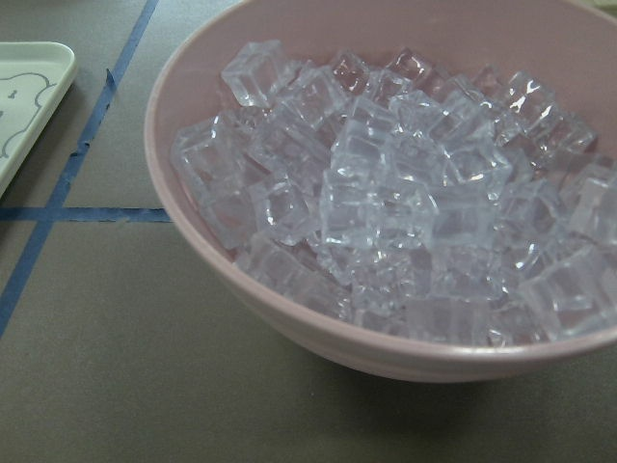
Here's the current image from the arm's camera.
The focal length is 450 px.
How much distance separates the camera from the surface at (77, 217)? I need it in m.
0.255 m.
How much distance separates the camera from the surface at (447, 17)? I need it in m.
0.227 m.
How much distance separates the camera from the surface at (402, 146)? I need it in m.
0.195 m.
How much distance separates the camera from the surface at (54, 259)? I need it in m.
0.237 m.
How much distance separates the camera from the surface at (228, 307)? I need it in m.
0.219 m.
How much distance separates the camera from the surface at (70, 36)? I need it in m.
0.374 m.
